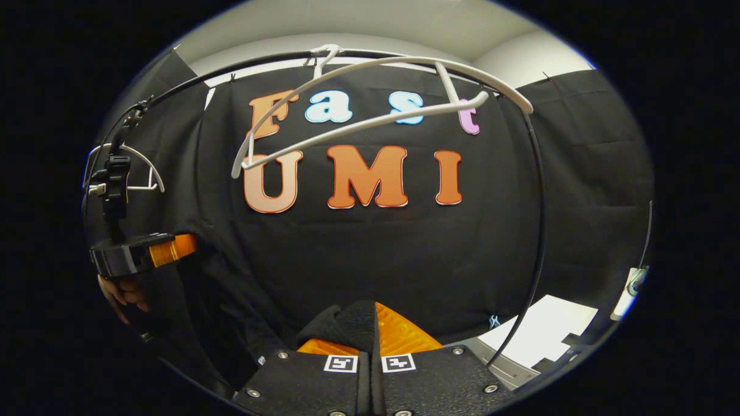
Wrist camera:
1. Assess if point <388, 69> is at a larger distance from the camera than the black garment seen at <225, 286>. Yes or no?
Yes
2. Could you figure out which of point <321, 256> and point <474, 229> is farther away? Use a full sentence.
Given point <321, 256> and point <474, 229>, the farther one from the lens is point <474, 229>.
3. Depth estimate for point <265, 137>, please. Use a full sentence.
The camera sees point <265, 137> at a depth of 84.1 centimeters.
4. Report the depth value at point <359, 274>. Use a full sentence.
Point <359, 274> has a depth from the camera of 82.2 centimeters.
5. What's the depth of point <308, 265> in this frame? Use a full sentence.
Along the camera's viewing axis, point <308, 265> is 79.2 centimeters out.
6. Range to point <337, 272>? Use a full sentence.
The camera is separated from point <337, 272> by 81.0 centimeters.
